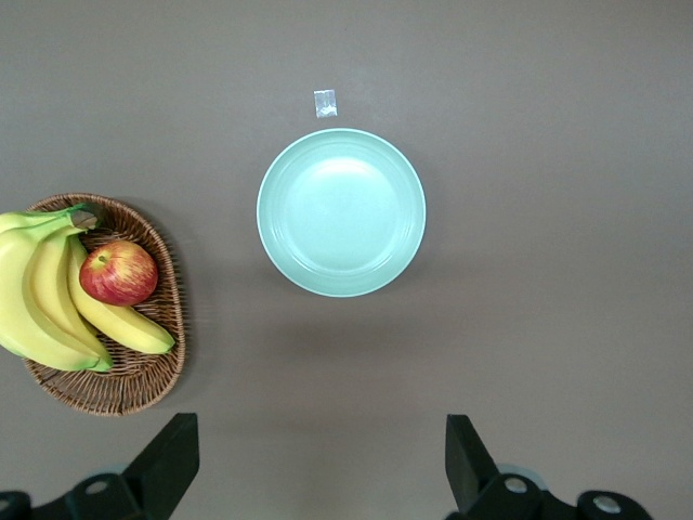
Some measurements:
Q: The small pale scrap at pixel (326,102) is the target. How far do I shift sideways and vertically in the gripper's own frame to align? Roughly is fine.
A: left 2 cm, up 22 cm
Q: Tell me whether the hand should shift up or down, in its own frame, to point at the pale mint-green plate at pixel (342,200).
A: up
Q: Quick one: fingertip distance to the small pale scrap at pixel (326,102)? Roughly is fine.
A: ~41 cm
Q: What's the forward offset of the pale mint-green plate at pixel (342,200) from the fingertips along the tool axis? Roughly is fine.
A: ~35 cm
